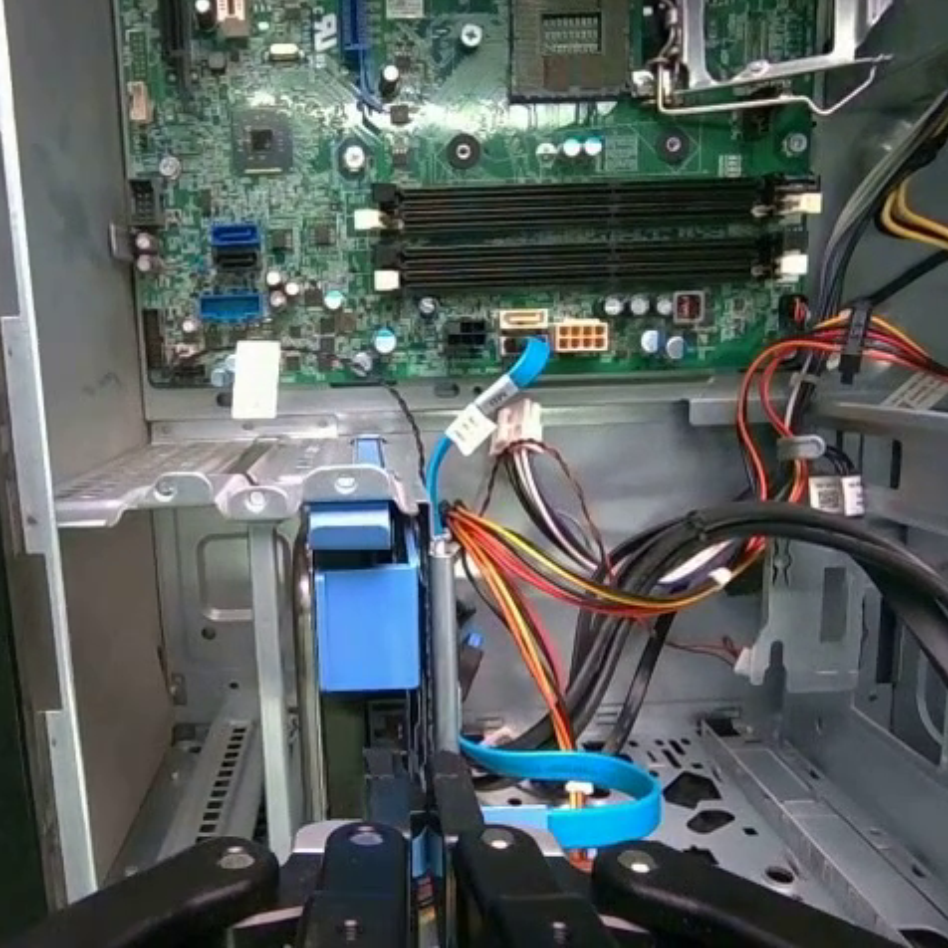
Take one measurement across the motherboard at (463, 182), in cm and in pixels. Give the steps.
Actual size: about 23.9 cm
Edges: (129, 190), (808, 175)
Size in pixels = sqrt((808 - 129)^2 + (190 - 175)^2) = 679 px
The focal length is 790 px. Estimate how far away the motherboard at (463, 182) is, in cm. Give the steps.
Distance = focal length * actual size / size in pixels = 790 * 23.9 / 679 = 27.8 cm
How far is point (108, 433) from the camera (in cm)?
26.4
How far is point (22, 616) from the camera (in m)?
0.150
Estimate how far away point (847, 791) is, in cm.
27.8
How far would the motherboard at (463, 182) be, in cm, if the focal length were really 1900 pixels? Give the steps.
Distance = focal length * actual size / size in pixels = 1900 * 23.9 / 679 = 66.9 cm
